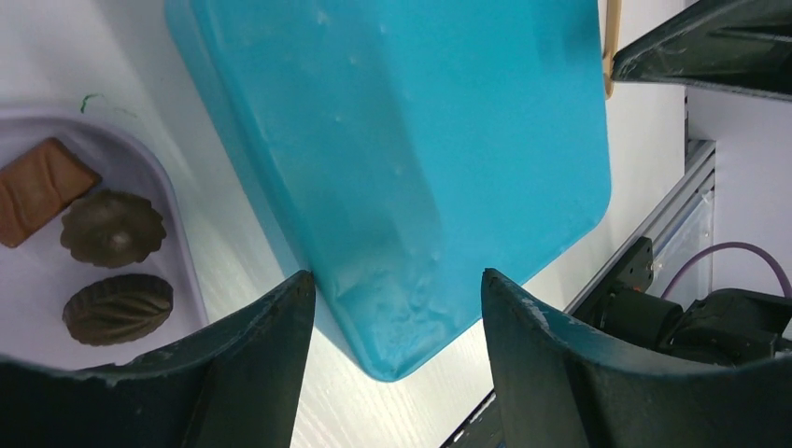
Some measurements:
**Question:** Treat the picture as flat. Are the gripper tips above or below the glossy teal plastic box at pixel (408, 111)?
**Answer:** below

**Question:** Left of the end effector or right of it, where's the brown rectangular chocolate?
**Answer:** left

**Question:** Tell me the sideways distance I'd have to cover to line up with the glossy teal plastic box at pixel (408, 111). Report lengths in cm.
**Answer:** 0.5 right

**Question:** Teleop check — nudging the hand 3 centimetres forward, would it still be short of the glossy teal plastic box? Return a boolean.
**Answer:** true

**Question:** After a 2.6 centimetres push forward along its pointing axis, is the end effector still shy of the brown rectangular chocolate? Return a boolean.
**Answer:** false

